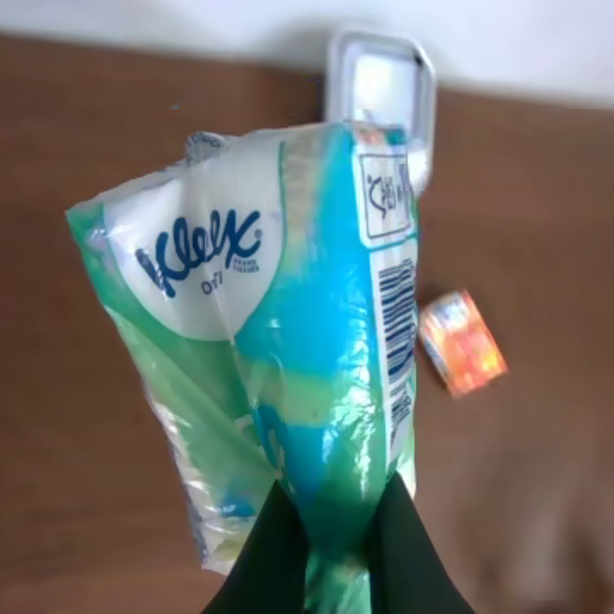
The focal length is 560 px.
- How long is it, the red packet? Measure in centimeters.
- ~8.4 centimetres
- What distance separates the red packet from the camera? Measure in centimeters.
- ~48.6 centimetres
